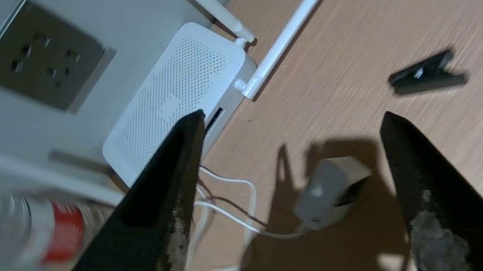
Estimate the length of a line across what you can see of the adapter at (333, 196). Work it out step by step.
Actual size ≈ 4.6 cm
Opposite edges: (308, 182), (351, 207)
Size in the image = √((351 - 308)² + (207 - 182)²) = 50 px
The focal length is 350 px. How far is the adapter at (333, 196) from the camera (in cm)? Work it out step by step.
Depth = focal length · actual size / size in the image = 350 · 4.6 / 50 = 32.2 cm
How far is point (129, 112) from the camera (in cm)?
47.2
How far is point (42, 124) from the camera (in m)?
0.39
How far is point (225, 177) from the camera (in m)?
0.42
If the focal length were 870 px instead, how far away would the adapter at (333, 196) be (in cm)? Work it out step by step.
Depth = focal length · actual size / size in the image = 870 · 4.6 / 50 = 80.0 cm
